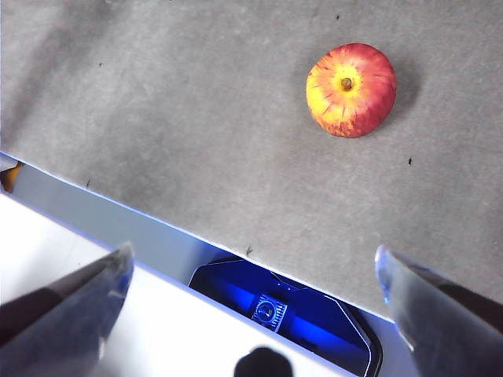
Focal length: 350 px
Q: Compared with the jaws, is the apple on the left or the right?
A: right
Q: What vertical correction in the tool frame aligns the tool tip with the apple in inches? Number only. Count down as positive.
A: -1.9
Q: Give me the depth of the apple. Answer in inches. Number only.
A: 10.7
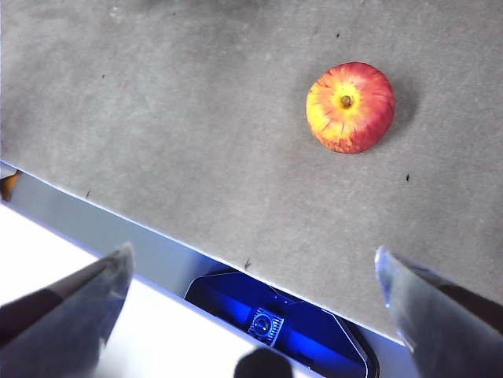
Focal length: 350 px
Q: Compared with the jaws, is the apple on the left or the right?
A: right
Q: What vertical correction in the tool frame aligns the tool tip with the apple in inches? Number only. Use signs: + is down.
A: -1.3
Q: Give me the depth of the apple. Answer in inches. Number only.
A: 10.9
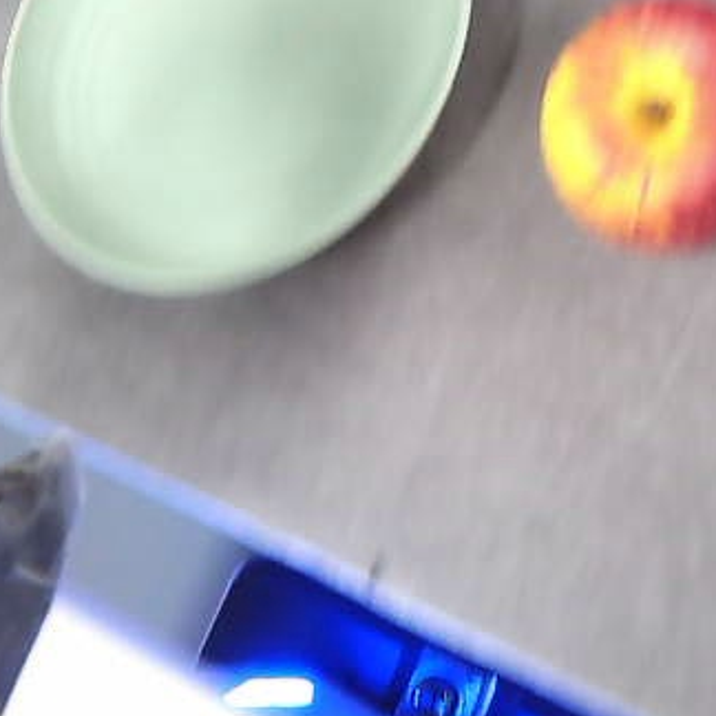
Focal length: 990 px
Q: Compared with the jaws, is the green plate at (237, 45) on the left or the right?
A: left
Q: What vertical correction in the tool frame aligns the tool tip with the apple in inches? Number only. Positive means down.
A: -0.7
Q: Give me the depth of the apple. Answer in inches. Number only.
A: 10.7
